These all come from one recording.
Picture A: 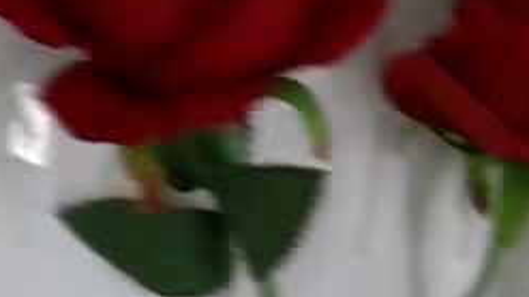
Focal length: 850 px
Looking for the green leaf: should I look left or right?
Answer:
left
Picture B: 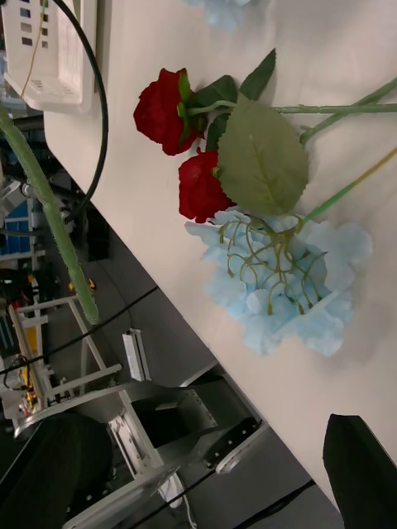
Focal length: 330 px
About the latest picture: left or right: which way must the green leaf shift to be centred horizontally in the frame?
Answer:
left
